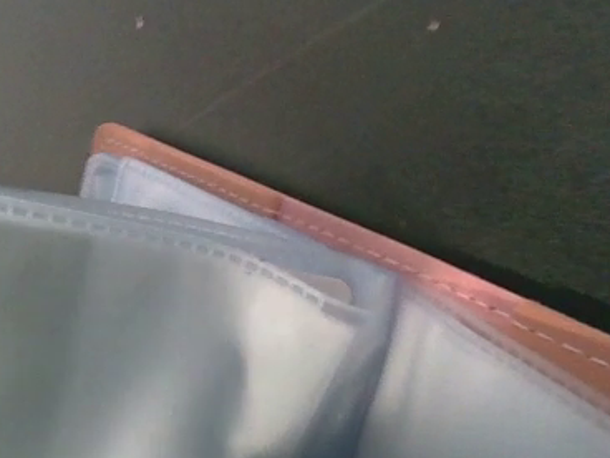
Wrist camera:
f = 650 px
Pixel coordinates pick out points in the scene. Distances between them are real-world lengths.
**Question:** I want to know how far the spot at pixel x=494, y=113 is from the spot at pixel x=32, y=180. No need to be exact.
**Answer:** 138 millimeters

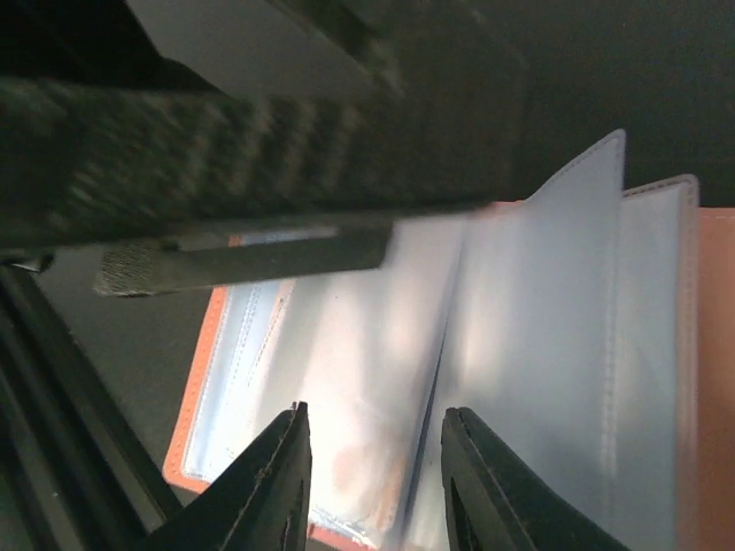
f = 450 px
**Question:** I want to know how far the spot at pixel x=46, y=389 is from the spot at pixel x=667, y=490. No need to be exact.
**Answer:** 232 millimeters

